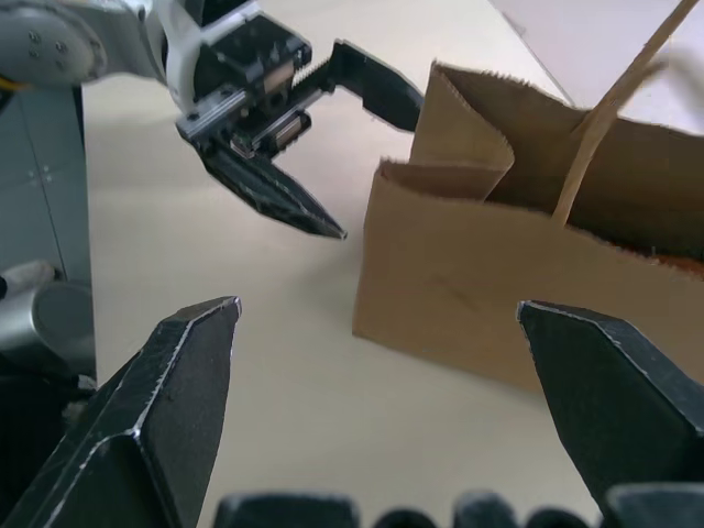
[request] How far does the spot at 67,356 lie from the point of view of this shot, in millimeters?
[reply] Roughly 340 millimeters from the viewpoint.
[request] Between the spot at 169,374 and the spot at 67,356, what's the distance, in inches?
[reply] Just about 13.5 inches.
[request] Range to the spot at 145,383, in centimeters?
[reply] 6.3 centimeters.
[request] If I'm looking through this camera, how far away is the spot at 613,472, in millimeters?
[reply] About 69 millimeters from the camera.
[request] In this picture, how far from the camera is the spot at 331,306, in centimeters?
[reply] That's 25.7 centimeters.
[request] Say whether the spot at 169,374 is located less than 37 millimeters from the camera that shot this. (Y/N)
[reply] N
